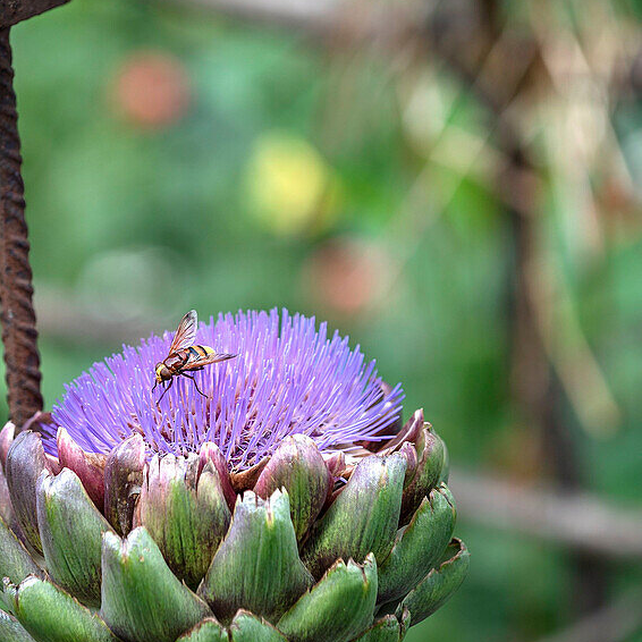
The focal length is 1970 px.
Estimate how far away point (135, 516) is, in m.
0.428
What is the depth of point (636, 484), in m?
1.158
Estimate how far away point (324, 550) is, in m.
0.431
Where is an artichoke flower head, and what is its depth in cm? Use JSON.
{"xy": [217, 524], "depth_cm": 42.7}
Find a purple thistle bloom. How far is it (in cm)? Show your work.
Location: (235, 393)
Opposite edges: (55, 405), (399, 386)
Apparent size = sqrt((399 - 55)^2 + (405 - 386)^2) = 345 px
Real size: about 7.9 cm
Depth = focal length * real size / apparent size = 1970 * 7.9 / 345 = 45.1 cm
